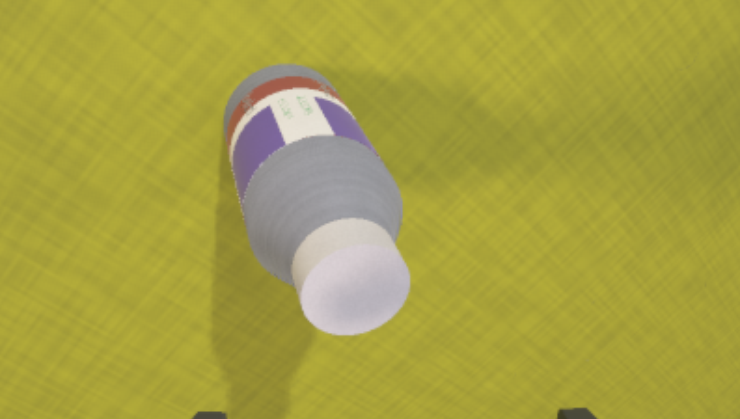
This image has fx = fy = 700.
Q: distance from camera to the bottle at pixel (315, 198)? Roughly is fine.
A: The camera is 193 mm from the bottle at pixel (315, 198).
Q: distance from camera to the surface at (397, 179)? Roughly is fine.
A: The camera is 309 mm from the surface at (397, 179).
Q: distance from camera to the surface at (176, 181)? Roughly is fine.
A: The camera is 280 mm from the surface at (176, 181).
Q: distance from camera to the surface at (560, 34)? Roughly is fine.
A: The camera is 294 mm from the surface at (560, 34).
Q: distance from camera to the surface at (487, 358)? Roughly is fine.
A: The camera is 385 mm from the surface at (487, 358).
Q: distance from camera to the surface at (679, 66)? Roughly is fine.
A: The camera is 319 mm from the surface at (679, 66).
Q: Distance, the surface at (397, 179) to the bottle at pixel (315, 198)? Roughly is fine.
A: Around 120 mm, point to point.
